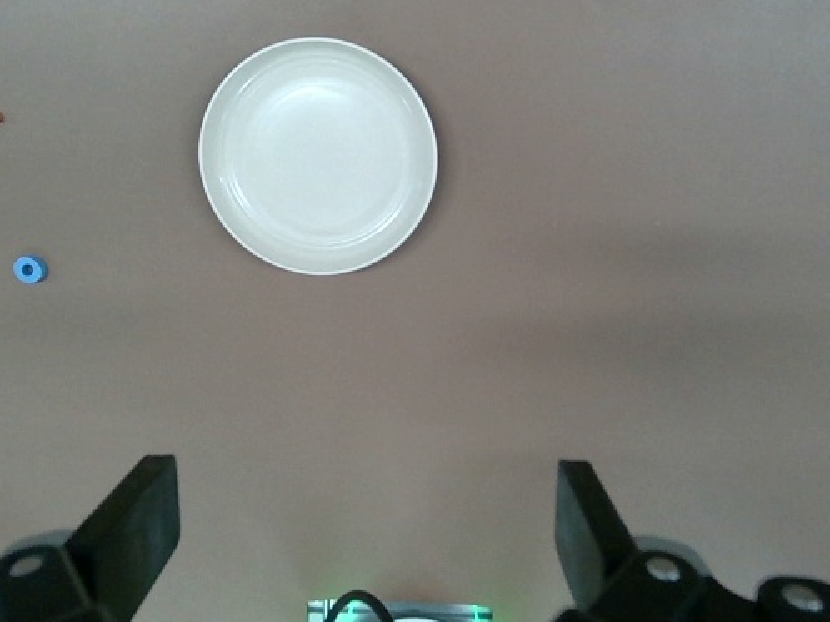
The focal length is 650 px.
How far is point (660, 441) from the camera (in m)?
0.633
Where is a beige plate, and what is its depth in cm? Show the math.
Location: (317, 155)
Edge pixels: (197, 157), (439, 157)
Span in the image = 439 - 197 = 242 px
Real span ≈ 20.3 cm
Distance = focal length * real span / span in the image = 650 * 20.3 / 242 = 54.5 cm
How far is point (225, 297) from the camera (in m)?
0.595
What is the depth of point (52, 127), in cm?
55.6
